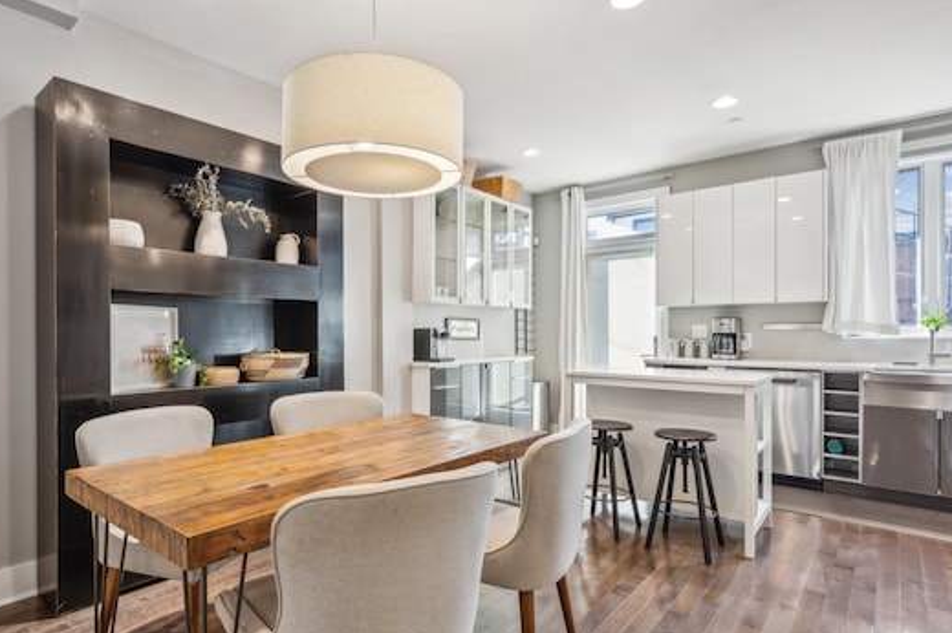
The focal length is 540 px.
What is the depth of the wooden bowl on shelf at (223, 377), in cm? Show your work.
Opposite edges: (201, 375), (240, 375)
True size: about 20.9 cm
Size in pixels = 240 - 201 = 39 px
Depth = focal length * true size / size in pixels = 540 * 20.9 / 39 = 289.4 cm
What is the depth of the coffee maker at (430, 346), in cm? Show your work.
Opposite edges: (412, 343), (449, 343)
True size: about 28.7 cm
Size in pixels = 449 - 412 = 37 px
Depth = focal length * true size / size in pixels = 540 * 28.7 / 37 = 418.9 cm
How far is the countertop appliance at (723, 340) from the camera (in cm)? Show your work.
Opposite edges: (725, 317), (725, 359)
True size: about 35.6 cm
Size in pixels = 359 - 317 = 42 px
Depth = focal length * true size / size in pixels = 540 * 35.6 / 42 = 457.7 cm
